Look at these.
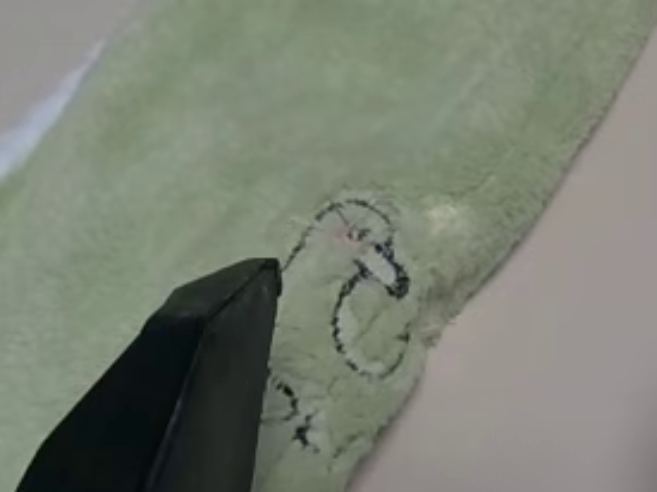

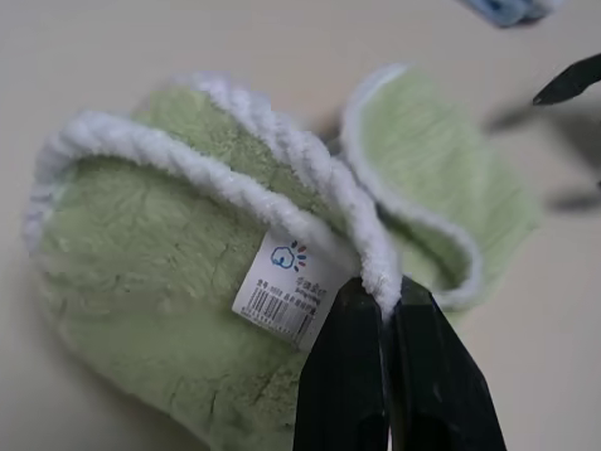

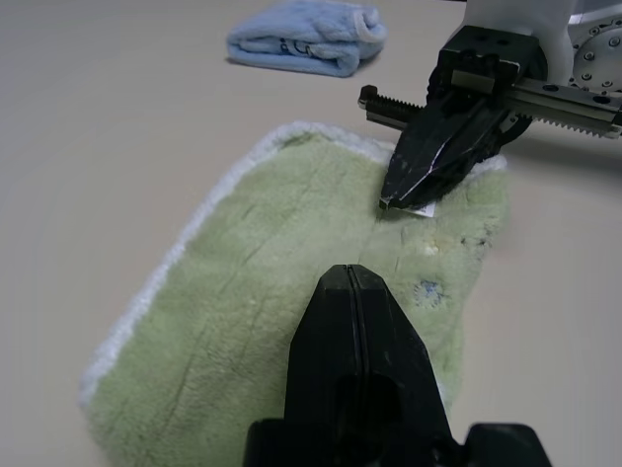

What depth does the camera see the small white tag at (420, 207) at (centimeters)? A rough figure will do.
approx. 19 cm
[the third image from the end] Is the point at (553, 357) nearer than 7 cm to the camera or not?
no
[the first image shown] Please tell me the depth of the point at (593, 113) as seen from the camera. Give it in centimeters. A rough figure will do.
approx. 20 cm
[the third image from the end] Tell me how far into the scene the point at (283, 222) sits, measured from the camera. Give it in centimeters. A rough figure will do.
approx. 18 cm
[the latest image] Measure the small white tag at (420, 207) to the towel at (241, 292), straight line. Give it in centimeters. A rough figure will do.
approx. 9 cm
